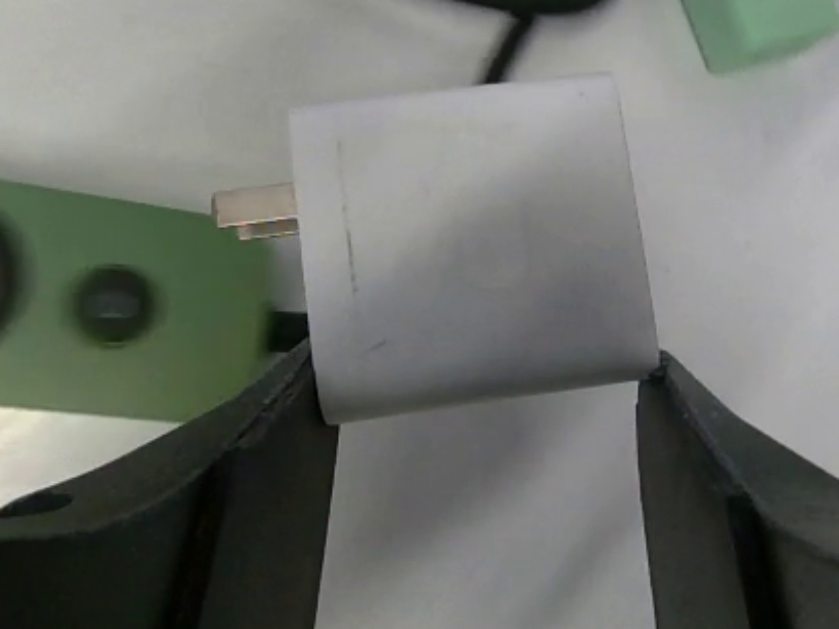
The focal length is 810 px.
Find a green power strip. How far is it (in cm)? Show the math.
Position in the image: (132, 306)
Edge pixels: (53, 409), (75, 195)
Apparent size = sqrt((75 - 53)**2 + (409 - 195)**2) = 215 px
True size ~ 4.4 cm
Distance from the camera = focal length * true size / apparent size = 810 * 4.4 / 215 = 16.6 cm
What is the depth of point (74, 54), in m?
0.197
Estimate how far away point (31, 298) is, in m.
0.161
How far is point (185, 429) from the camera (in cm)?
10.0
